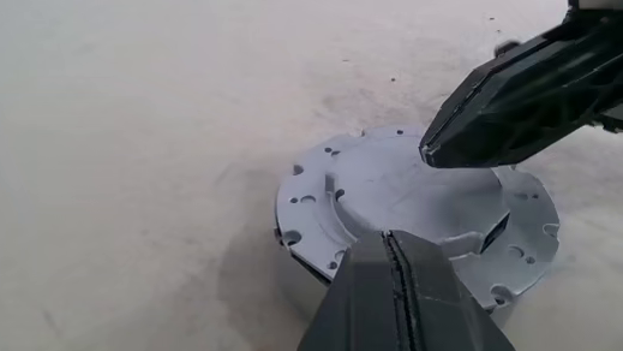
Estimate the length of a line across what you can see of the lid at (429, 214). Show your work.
Actual size: about 9.0 cm
Opposite edges: (280, 185), (558, 239)
Size in pixels = sqrt((558 - 280)^2 + (239 - 185)^2) = 283 px
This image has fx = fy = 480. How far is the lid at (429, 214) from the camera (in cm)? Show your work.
Depth = focal length * actual size / size in pixels = 480 * 9.0 / 283 = 15.3 cm
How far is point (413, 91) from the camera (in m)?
0.29
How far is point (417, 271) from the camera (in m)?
0.07
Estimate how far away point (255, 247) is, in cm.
19.0
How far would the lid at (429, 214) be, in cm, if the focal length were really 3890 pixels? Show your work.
Depth = focal length * actual size / size in pixels = 3890 * 9.0 / 283 = 123.7 cm
